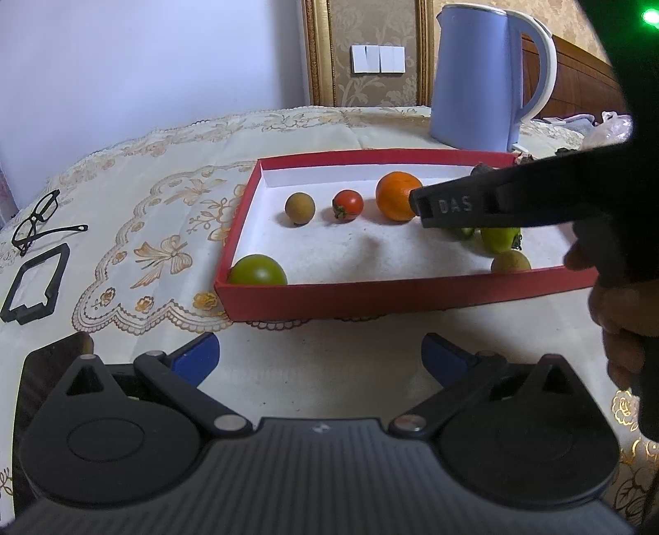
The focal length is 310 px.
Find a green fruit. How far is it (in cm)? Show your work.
Pixel: (259, 270)
Opposite edges: (231, 269), (282, 269)
Apparent span = 282 − 231 = 51 px
Physical span ≈ 3.2 cm
Distance from the camera = focal length × physical span ÷ apparent span = 310 × 3.2 ÷ 51 = 19.5 cm
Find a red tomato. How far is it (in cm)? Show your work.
Pixel: (349, 203)
Opposite edges: (332, 205), (363, 205)
Apparent span = 363 − 332 = 31 px
Physical span ≈ 2.7 cm
Distance from the camera = focal length × physical span ÷ apparent span = 310 × 2.7 ÷ 31 = 27.0 cm
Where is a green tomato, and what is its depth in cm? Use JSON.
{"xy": [497, 240], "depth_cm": 20.8}
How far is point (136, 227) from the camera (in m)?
0.29
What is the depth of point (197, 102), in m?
0.81
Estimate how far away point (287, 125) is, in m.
0.51
